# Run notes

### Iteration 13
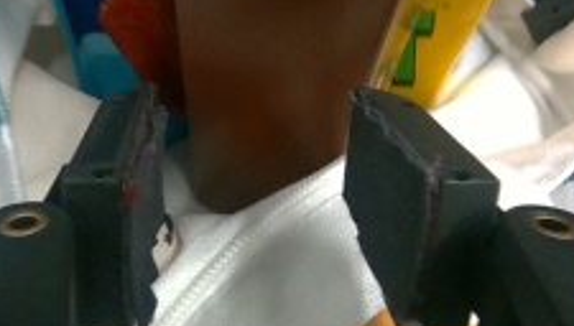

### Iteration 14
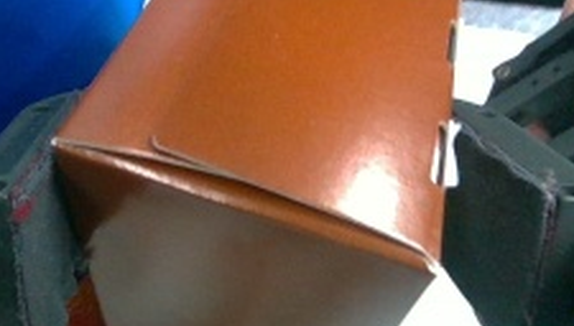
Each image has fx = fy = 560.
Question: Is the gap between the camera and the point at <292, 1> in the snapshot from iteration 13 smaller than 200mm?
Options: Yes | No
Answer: Yes

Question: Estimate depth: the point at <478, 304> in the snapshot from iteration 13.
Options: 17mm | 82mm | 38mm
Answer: 82mm

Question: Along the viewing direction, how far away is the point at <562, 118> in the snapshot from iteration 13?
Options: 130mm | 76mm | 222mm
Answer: 222mm

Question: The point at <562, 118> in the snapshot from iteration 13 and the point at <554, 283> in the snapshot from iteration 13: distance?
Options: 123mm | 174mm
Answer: 174mm

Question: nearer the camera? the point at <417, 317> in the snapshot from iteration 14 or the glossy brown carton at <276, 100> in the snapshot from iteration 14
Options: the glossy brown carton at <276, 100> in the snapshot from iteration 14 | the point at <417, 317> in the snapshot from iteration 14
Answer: the glossy brown carton at <276, 100> in the snapshot from iteration 14

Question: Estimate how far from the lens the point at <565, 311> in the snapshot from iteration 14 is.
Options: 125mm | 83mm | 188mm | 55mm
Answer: 83mm

